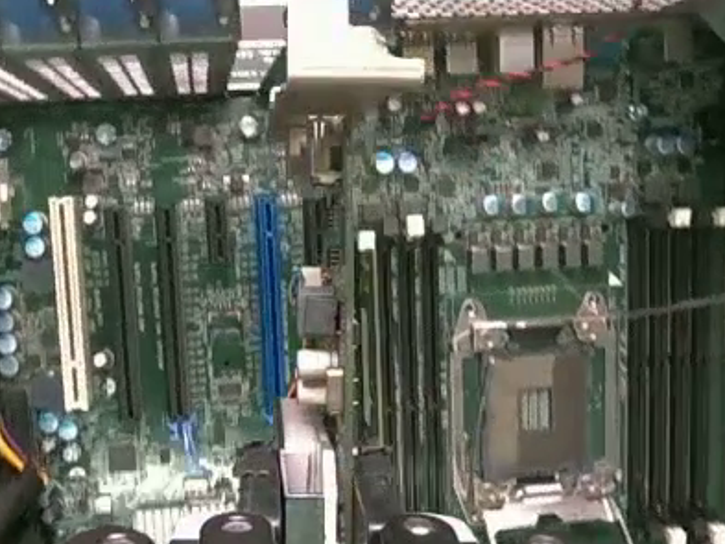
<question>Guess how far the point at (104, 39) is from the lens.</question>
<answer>About 18.4 cm from the camera.</answer>
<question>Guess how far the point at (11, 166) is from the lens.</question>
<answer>About 28.1 cm from the camera.</answer>
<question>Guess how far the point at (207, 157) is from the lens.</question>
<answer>About 29.7 cm from the camera.</answer>
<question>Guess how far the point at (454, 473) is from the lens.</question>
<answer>About 33.3 cm from the camera.</answer>
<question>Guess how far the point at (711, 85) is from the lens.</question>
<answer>About 34.1 cm from the camera.</answer>
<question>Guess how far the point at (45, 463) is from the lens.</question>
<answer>About 29.3 cm from the camera.</answer>
